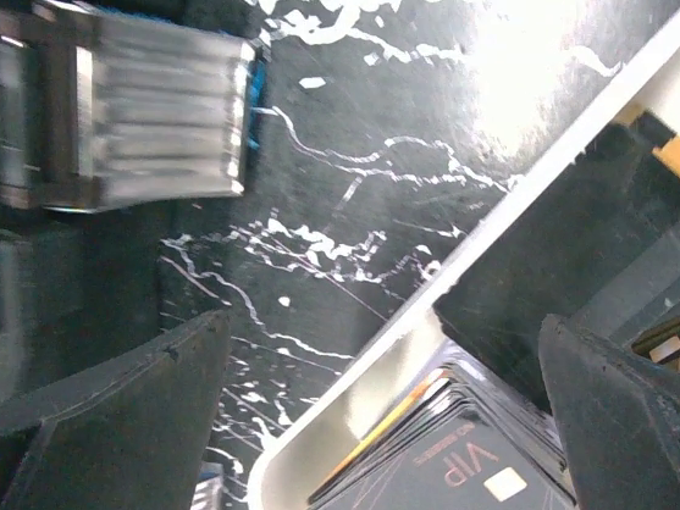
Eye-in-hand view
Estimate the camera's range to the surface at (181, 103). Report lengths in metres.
0.214
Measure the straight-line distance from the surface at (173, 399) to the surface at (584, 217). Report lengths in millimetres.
128
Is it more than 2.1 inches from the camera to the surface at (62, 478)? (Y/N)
Y
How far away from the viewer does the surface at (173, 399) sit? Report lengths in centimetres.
11.6
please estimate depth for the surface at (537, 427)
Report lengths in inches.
7.0
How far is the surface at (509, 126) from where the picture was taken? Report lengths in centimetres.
20.1
